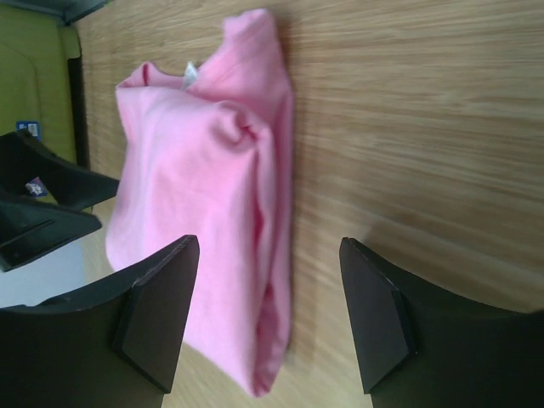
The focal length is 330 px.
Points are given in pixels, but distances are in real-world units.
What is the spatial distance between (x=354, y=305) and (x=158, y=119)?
0.151m

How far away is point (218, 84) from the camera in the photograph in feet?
0.567

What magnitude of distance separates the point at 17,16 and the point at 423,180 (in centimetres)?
61.1

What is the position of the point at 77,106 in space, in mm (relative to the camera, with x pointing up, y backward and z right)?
(172, -583, -346)

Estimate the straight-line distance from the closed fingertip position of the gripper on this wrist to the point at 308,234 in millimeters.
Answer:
34

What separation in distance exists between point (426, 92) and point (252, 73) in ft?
0.266

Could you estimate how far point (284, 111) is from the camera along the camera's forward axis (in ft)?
0.559

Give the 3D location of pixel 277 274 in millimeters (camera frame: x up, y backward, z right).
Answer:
(-39, -184, 2)

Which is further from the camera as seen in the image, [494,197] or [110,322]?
[494,197]

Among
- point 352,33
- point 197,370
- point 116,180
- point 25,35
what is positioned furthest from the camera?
point 25,35

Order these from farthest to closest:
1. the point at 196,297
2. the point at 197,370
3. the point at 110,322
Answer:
the point at 197,370
the point at 196,297
the point at 110,322

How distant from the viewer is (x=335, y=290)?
0.167 metres

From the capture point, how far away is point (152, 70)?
29.4 centimetres

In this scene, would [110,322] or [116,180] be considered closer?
[110,322]

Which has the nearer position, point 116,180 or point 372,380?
point 372,380

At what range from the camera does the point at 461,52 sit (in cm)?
10.9

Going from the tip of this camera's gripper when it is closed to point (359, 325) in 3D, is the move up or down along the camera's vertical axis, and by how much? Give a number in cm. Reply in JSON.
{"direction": "down", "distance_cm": 2.5}

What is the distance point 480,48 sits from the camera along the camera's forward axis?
0.105 m

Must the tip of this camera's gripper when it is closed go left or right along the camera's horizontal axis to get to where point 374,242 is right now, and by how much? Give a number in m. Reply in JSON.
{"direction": "right", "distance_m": 0.047}

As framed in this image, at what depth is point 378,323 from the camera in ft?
0.317

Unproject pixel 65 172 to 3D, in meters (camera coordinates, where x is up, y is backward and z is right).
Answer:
(0.033, -0.349, -0.221)

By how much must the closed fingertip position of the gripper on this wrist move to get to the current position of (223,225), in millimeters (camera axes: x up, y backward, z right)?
(7, -23, -23)

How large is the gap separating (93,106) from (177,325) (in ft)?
1.612

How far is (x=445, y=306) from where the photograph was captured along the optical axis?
0.237 feet

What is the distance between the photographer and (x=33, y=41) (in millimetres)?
483

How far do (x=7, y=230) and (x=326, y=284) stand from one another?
10.77 inches

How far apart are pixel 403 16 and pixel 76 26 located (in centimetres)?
58.2
